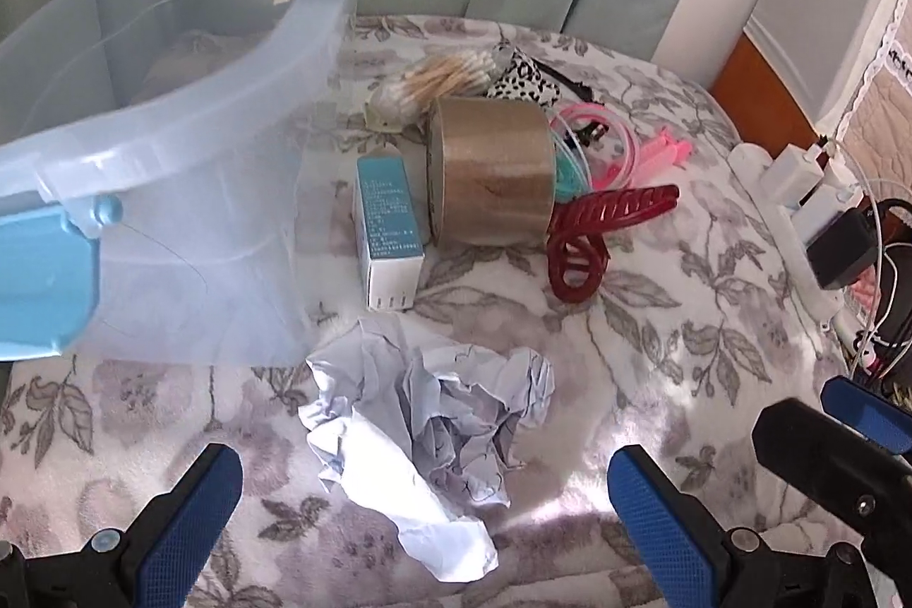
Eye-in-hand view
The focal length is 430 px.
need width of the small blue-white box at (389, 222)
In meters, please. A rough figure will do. roughly 0.03 meters
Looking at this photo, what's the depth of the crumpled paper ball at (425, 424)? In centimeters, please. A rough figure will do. Its depth is about 14 centimeters.
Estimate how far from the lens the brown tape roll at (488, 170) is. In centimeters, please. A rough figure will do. About 19 centimeters from the camera.
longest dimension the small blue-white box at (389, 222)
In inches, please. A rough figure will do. around 3 inches
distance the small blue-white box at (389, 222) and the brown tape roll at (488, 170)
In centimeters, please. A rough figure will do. 5 centimeters or so.
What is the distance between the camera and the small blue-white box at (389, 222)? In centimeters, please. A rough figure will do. The depth is 20 centimeters.
